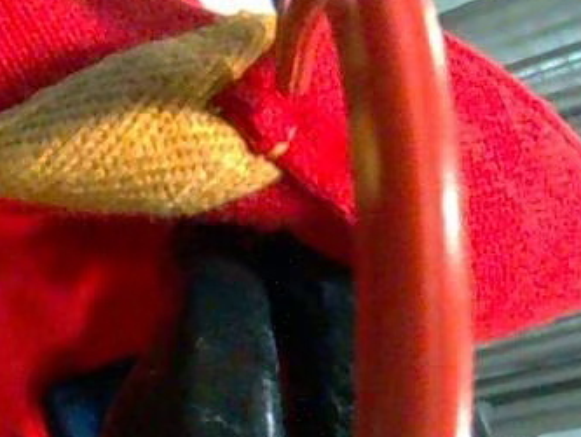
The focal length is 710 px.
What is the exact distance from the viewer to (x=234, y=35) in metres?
0.069

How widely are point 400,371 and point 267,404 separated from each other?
1.2 cm

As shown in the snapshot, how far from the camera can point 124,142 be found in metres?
0.068

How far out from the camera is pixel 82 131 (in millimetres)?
68

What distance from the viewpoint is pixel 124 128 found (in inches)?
2.65

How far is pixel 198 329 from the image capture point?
0.063 meters

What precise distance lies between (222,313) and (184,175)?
14mm

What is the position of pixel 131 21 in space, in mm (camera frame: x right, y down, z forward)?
(-18, -22, 77)

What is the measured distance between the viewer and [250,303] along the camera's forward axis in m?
0.066

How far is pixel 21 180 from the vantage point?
7.1 cm

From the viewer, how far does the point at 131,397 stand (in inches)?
2.50

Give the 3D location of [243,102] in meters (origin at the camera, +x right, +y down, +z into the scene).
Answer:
(-0.005, -0.011, 0.069)

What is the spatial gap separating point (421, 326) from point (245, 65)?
2.9 cm

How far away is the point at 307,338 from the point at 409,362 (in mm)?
14

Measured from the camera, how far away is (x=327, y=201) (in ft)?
0.243

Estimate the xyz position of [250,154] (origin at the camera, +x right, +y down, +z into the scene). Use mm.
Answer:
(-4, -6, 69)

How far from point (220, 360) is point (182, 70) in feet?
0.092
